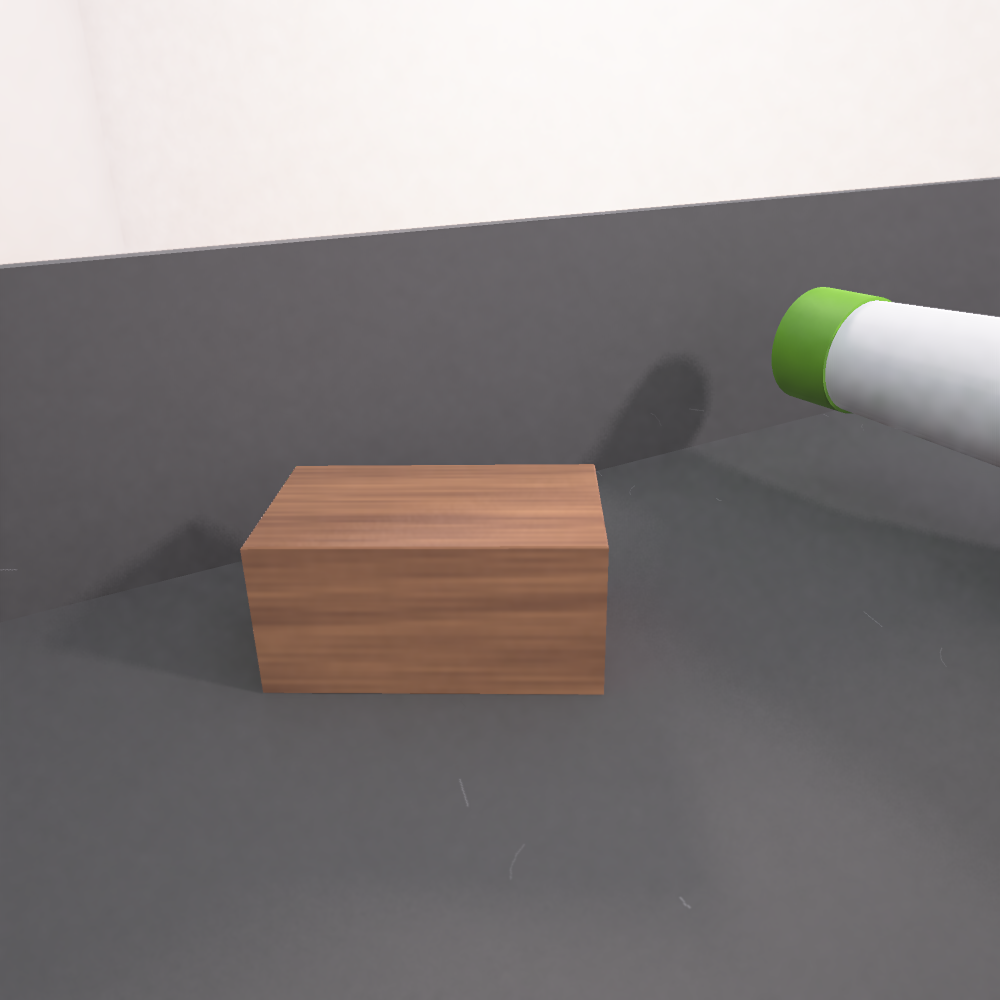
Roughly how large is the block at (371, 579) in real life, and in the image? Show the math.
Physical size ~ 6.2 cm
Endpoints: (245, 579), (607, 579)
Size in the image = 607 - 245 = 362 px
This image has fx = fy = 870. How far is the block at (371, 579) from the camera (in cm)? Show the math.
Distance from the camera = focal length * physical size / size in the image = 870 * 6.2 / 362 = 14.9 cm
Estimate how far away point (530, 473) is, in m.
0.175
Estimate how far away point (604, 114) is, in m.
2.681
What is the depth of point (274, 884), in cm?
12.0
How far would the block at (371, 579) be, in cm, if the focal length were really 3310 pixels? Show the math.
Distance from the camera = focal length * physical size / size in the image = 3310 * 6.2 / 362 = 56.7 cm
